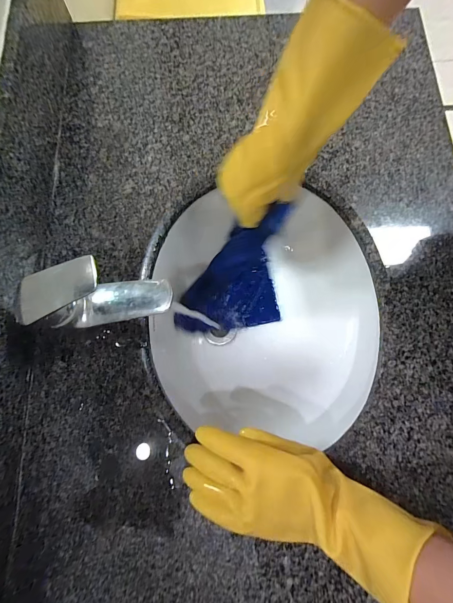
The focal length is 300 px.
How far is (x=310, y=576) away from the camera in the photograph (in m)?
0.319

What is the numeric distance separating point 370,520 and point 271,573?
0.459 ft

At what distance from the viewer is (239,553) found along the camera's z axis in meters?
0.324

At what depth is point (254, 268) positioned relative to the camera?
0.522m

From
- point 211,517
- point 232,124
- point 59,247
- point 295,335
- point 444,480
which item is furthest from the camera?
point 295,335

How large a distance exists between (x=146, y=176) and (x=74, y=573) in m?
0.490

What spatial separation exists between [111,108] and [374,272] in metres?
0.461

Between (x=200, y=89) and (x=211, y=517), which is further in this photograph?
(x=200, y=89)

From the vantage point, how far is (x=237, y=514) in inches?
11.57

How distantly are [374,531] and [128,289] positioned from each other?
31.4 cm

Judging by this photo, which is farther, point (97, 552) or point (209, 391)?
point (209, 391)

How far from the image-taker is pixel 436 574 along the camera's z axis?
8.69 inches

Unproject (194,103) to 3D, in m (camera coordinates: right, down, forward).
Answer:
(-0.049, -0.306, 0.466)

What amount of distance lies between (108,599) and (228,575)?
0.128 m

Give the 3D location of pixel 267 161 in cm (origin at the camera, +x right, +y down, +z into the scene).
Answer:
(4.8, -16.4, 35.2)

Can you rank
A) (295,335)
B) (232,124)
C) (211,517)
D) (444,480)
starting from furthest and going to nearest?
(295,335)
(232,124)
(444,480)
(211,517)

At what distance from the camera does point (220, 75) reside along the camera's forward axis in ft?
1.571

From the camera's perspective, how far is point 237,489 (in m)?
0.297

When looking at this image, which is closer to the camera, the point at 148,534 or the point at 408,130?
the point at 148,534

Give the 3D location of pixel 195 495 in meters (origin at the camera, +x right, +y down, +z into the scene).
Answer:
(-0.033, 0.204, 0.318)

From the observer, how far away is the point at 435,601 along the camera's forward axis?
0.697 ft

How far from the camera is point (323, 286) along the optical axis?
1.674 feet

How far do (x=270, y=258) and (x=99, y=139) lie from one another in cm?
32.2
